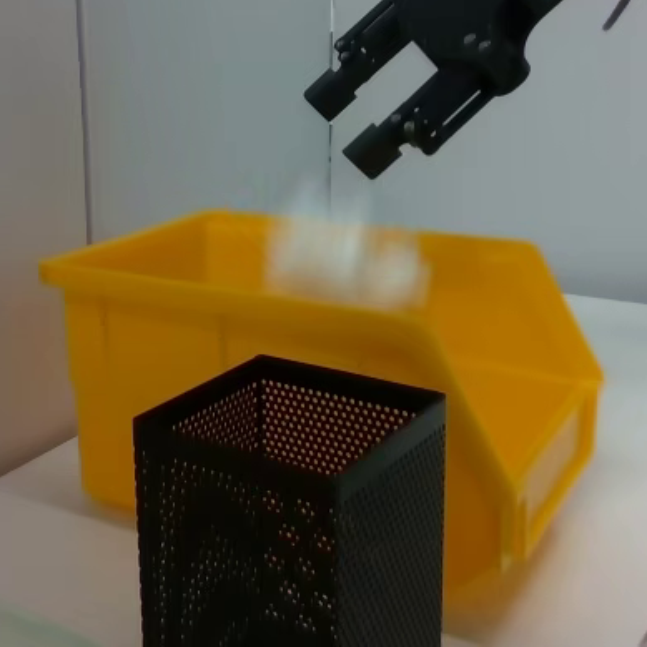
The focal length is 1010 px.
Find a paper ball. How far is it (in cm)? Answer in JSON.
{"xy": [345, 256], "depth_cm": 49.7}
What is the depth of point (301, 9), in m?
0.791
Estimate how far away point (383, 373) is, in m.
0.365
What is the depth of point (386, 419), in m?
0.324
